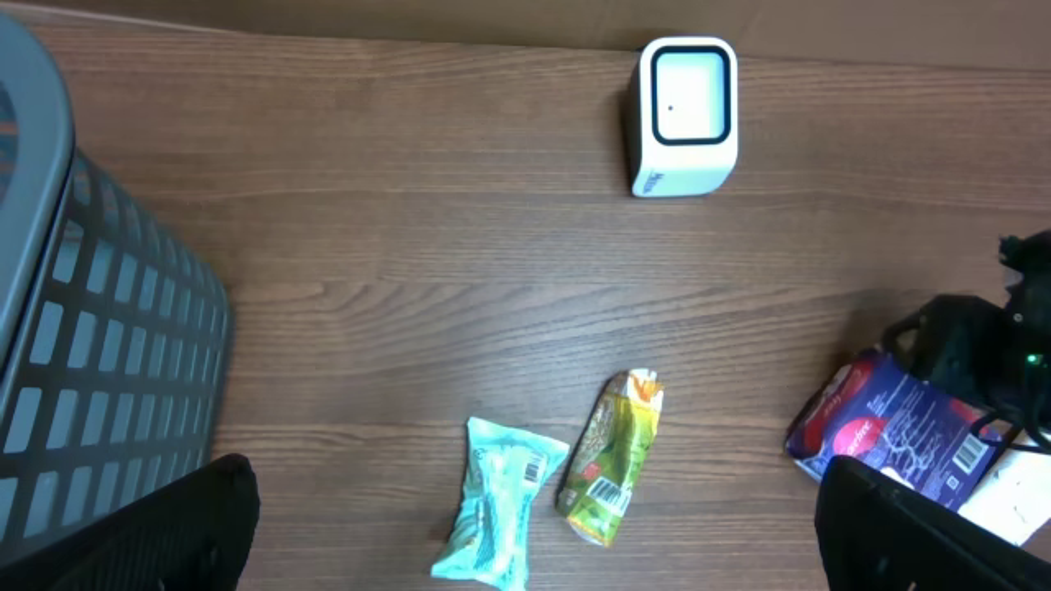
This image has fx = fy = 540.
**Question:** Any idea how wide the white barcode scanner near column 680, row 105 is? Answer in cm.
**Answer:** ~10.0cm

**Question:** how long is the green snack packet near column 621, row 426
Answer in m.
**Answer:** ~0.135m

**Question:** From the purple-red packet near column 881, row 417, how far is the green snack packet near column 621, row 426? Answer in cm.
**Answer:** ~20.8cm

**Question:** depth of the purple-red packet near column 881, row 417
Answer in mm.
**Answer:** ~425mm

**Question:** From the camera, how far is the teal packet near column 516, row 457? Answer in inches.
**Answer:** ~17.0in

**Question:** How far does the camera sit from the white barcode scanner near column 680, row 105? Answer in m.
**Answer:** ~0.466m

